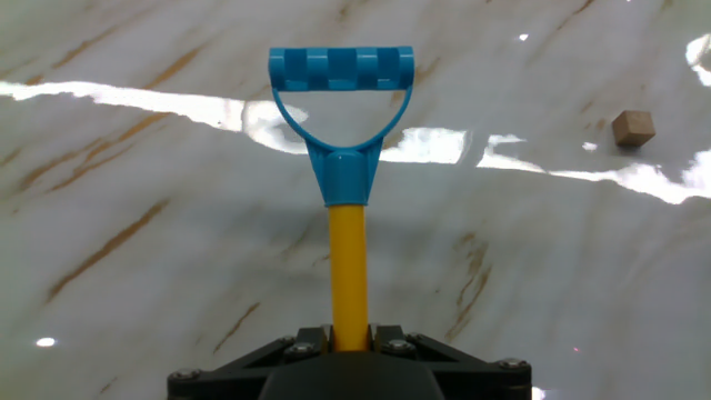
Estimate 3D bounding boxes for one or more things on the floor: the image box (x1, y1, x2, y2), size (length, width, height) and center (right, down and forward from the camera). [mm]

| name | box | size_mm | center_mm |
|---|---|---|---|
| brown wooden cube | [612, 110, 655, 147] | [20, 20, 18] | [203, -51, 368] |

